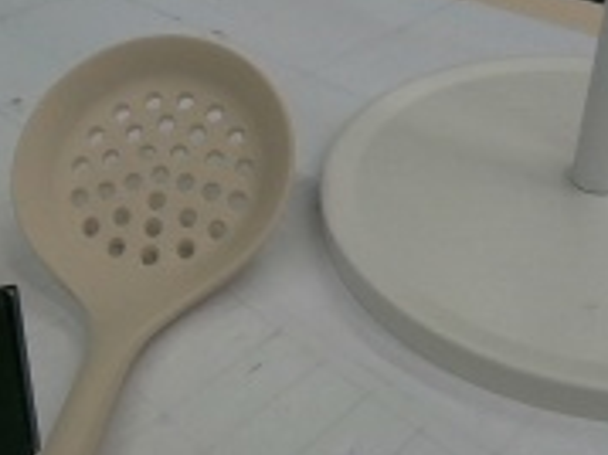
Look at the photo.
**Question:** Which of these two is further from the camera: the spot at (x=565, y=140), the spot at (x=484, y=62)?
**Answer:** From the camera's viewpoint, the farther of the spot at (x=565, y=140) and the spot at (x=484, y=62) is the spot at (x=484, y=62).

**Question:** Which of these two is further from the camera: the spot at (x=137, y=449), the spot at (x=191, y=42)?
**Answer:** From the camera's viewpoint, the farther of the spot at (x=137, y=449) and the spot at (x=191, y=42) is the spot at (x=191, y=42).

**Question:** Compute the depth of the spot at (x=575, y=232) in camera coordinates.
**Answer:** Relative to the camera, the spot at (x=575, y=232) sits at a depth of 255 mm.

**Question:** please estimate depth for the spot at (x=69, y=317)
**Answer:** Measured from the camera, the spot at (x=69, y=317) is 252 mm away.

